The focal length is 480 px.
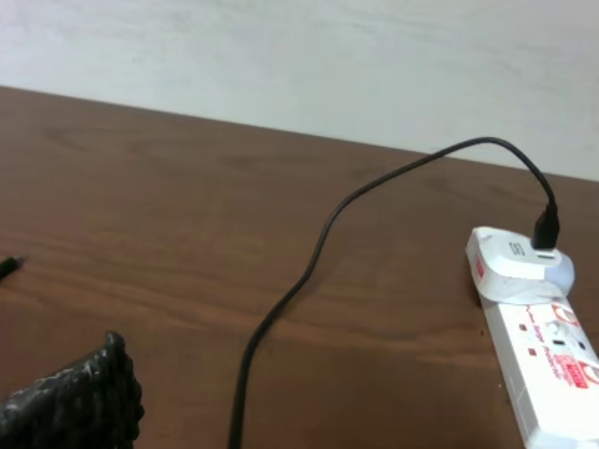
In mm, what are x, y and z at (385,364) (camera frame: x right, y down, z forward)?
(57, 91, 311)

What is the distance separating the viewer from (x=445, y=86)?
1.830ft

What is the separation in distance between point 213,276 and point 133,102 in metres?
0.348

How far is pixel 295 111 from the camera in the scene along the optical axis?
1.971 ft

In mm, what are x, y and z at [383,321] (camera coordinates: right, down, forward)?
(61, 70, 343)

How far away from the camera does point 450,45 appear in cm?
53.3

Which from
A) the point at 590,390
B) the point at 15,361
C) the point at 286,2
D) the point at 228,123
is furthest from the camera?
the point at 228,123

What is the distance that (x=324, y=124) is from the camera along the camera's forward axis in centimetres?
60.4

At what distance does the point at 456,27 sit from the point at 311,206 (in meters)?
0.271

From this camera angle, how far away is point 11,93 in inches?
25.01

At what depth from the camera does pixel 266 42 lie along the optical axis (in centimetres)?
56.1

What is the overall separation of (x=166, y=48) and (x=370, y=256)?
364 mm

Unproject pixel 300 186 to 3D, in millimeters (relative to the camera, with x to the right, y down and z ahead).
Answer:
(3, -39, 496)

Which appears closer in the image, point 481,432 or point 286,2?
point 481,432

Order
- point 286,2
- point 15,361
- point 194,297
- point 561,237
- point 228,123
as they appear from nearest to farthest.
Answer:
point 15,361
point 194,297
point 561,237
point 286,2
point 228,123

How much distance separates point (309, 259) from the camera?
1.308ft

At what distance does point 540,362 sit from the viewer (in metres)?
0.282

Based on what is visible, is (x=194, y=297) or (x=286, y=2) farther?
(x=286, y=2)

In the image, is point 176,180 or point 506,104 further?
point 506,104

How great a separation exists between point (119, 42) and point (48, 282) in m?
0.346

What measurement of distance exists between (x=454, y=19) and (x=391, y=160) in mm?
175

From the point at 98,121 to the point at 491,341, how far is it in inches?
19.39

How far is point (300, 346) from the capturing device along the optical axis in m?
0.320
